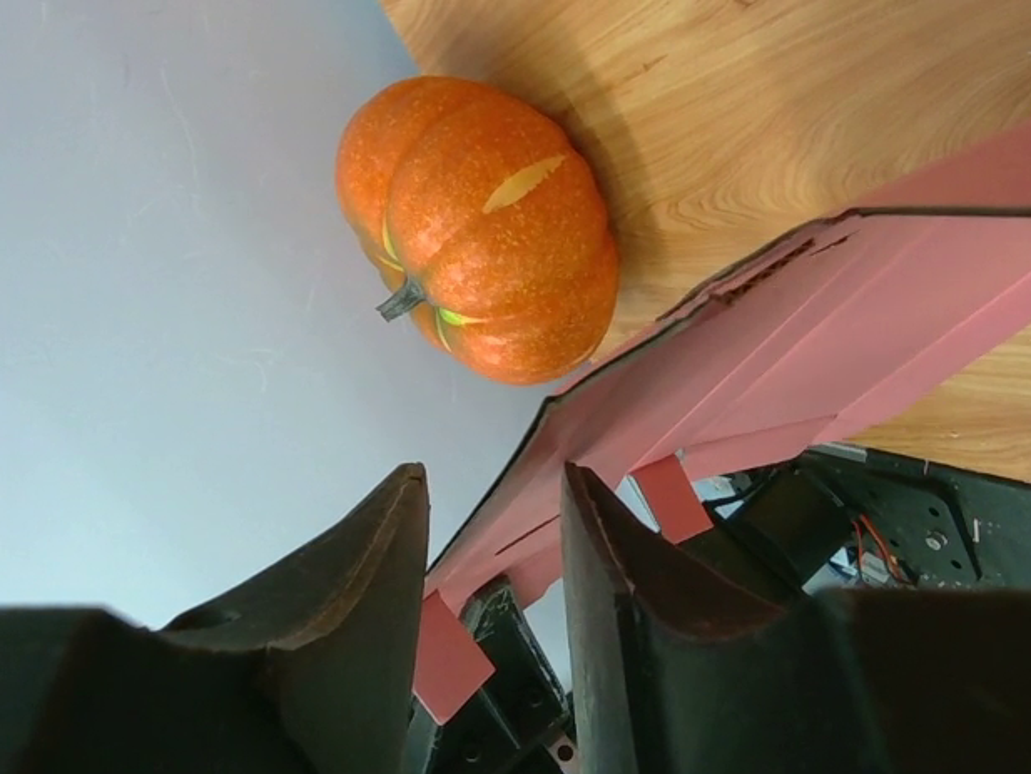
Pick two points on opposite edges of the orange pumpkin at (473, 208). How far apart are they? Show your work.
True size ~ 20.3 cm
Edge pixels: (427, 77), (535, 381)
Size in pixels = sqrt((535 - 427)**2 + (381 - 77)**2) = 323 px
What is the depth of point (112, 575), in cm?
61.1
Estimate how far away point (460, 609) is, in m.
0.22
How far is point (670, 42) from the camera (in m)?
0.35
